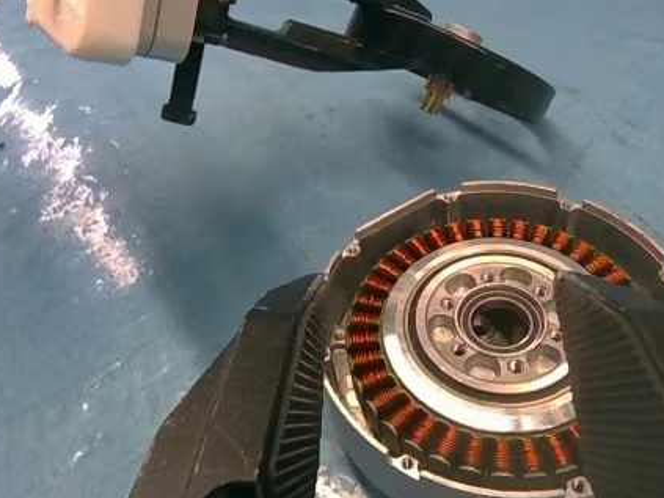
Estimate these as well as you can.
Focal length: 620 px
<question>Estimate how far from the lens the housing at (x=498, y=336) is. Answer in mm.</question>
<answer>Measured from the camera, the housing at (x=498, y=336) is 163 millimeters away.</answer>
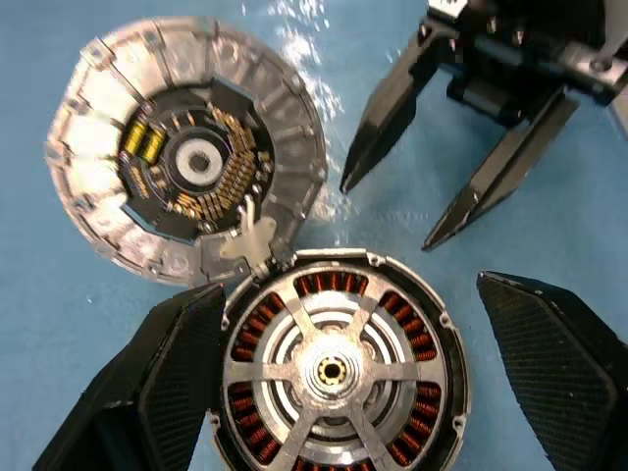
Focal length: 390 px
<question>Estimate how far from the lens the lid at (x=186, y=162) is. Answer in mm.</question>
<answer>Measured from the camera, the lid at (x=186, y=162) is 140 millimeters away.</answer>
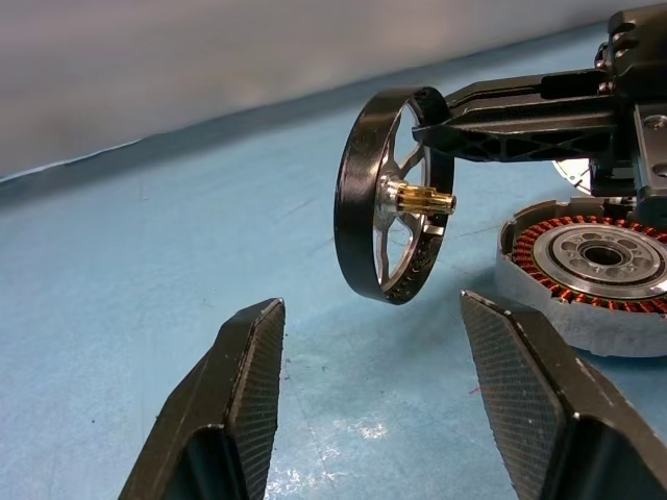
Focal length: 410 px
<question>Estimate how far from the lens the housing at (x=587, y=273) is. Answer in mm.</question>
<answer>Measured from the camera, the housing at (x=587, y=273) is 181 millimeters away.</answer>
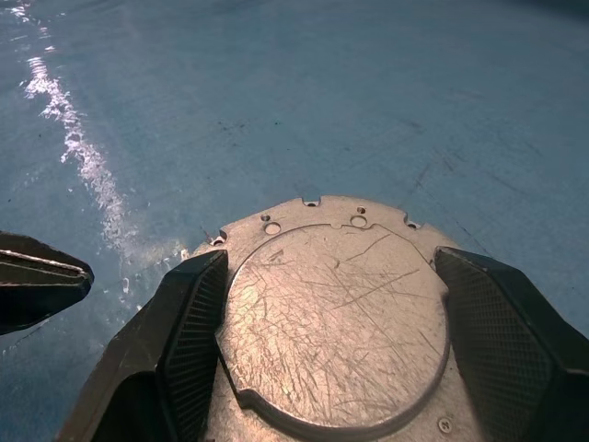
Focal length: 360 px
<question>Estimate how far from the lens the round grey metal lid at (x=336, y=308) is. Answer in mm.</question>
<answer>Measured from the camera, the round grey metal lid at (x=336, y=308) is 91 millimeters away.</answer>
